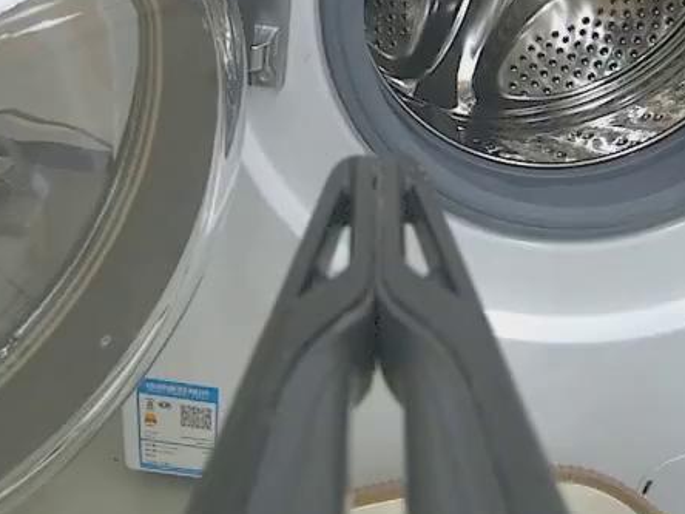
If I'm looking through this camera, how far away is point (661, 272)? 54.9 cm
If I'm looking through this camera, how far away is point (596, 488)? 58.1 cm
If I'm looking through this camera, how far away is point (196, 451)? 68.7 cm
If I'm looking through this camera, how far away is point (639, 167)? 53.2 cm
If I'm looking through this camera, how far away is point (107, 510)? 71.8 cm
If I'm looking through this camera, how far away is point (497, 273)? 56.5 cm
